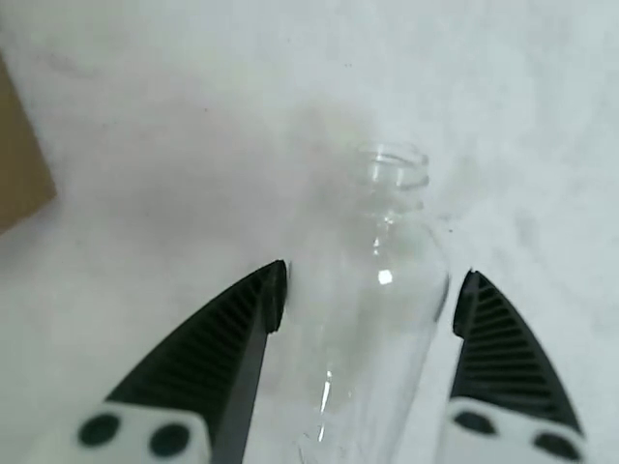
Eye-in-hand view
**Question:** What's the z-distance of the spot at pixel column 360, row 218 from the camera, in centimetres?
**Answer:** about 13.8 cm

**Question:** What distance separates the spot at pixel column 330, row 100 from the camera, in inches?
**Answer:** about 4.9 in

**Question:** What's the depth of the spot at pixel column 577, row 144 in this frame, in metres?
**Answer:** about 0.126 m

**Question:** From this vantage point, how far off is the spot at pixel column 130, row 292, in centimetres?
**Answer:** about 15.2 cm

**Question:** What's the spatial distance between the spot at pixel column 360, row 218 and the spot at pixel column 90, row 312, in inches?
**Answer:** about 4.0 in

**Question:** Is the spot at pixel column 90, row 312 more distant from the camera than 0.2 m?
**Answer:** no

